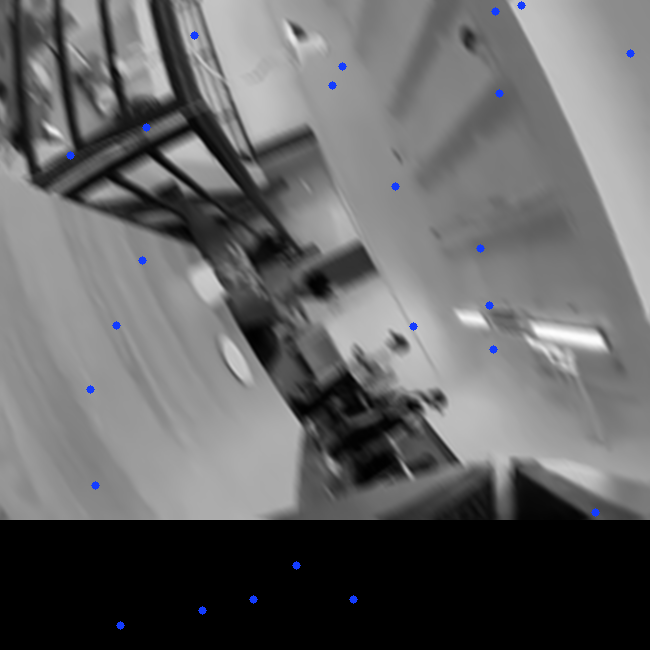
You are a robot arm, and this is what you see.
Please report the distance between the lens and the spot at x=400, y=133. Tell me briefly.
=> Approximately 7.15 m.
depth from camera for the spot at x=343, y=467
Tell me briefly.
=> Estimated at 4.77 m.
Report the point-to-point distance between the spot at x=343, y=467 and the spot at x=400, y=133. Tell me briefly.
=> Looks like 6.05 m.
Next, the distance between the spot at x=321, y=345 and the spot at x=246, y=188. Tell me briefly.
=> approx 5.18 m
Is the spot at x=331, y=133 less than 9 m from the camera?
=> Yes.
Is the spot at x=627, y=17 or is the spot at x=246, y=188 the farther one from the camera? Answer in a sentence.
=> I'd go with the spot at x=246, y=188.
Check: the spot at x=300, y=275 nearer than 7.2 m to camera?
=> Yes.
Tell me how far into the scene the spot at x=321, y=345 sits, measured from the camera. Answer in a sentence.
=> That's 6.92 m.
